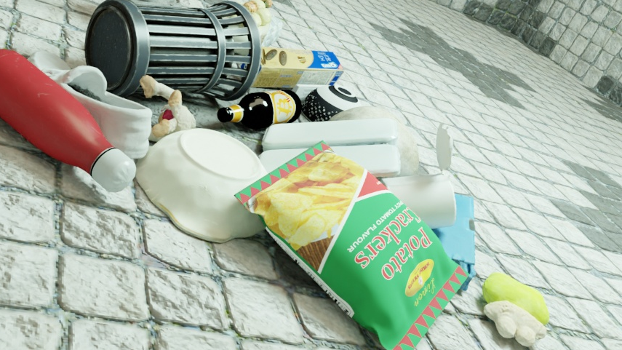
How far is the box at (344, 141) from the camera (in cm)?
98.5
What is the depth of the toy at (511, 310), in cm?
86.3
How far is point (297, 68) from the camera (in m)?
1.273
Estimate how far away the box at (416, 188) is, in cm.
92.7
